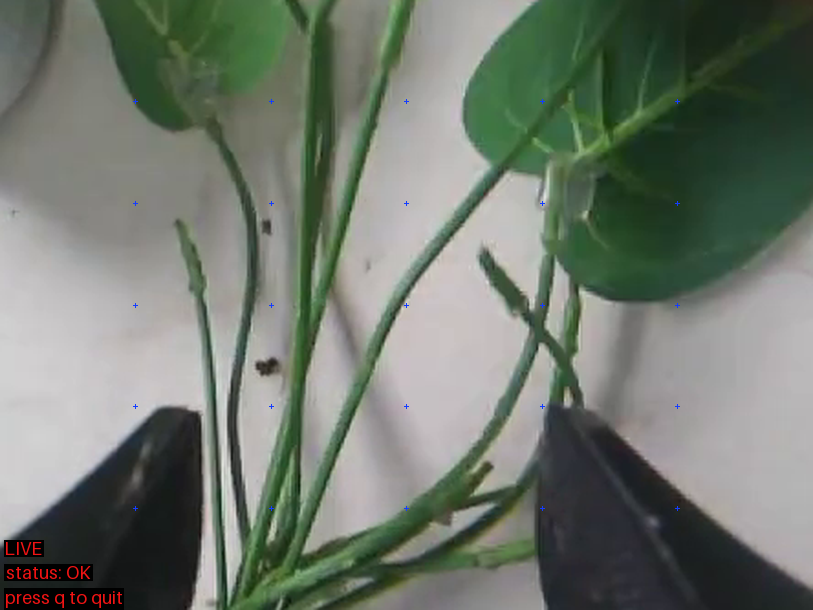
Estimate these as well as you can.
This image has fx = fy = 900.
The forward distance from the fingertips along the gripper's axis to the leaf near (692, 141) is 9 centimetres.
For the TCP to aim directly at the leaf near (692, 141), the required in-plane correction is 7 centimetres to the right and 2 centimetres up.
